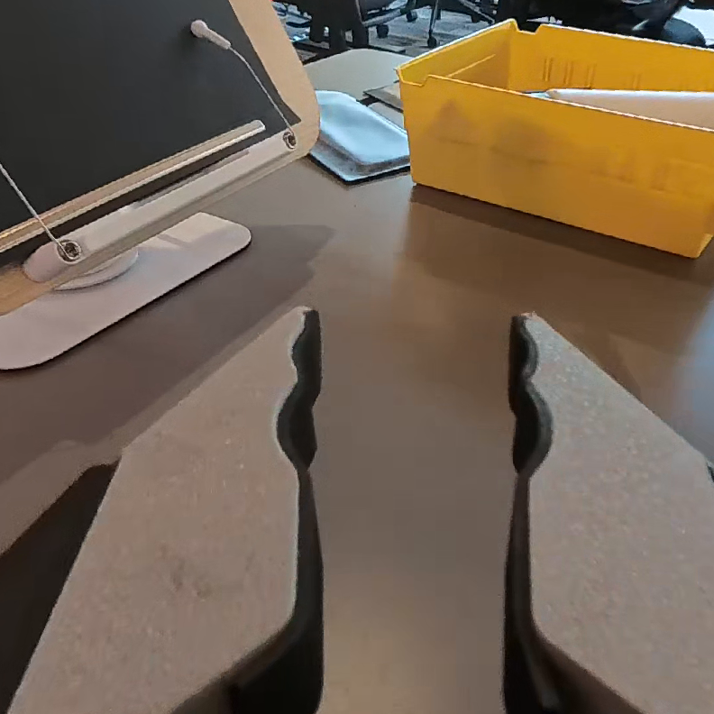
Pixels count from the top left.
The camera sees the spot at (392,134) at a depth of 29.6 in.
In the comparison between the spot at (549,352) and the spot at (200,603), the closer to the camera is the spot at (200,603).
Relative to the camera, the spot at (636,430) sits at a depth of 3.8 in.
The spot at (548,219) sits 23.9 in from the camera.
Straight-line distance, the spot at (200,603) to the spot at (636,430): 2.4 in.
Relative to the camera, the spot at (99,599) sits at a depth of 3.0 in.
